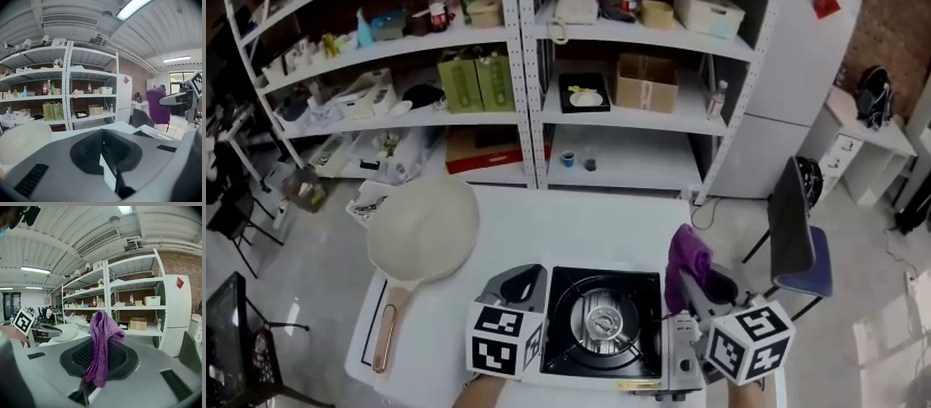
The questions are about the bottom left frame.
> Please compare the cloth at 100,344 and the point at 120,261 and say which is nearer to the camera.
The nearer one is the cloth at 100,344.
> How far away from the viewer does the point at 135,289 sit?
Roughly 135.7 cm from the viewpoint.
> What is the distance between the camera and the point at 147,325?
Roughly 104.3 cm from the viewpoint.
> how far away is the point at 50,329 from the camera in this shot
The camera is 19.2 cm from the point at 50,329.
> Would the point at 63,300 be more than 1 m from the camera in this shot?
yes
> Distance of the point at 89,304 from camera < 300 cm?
yes
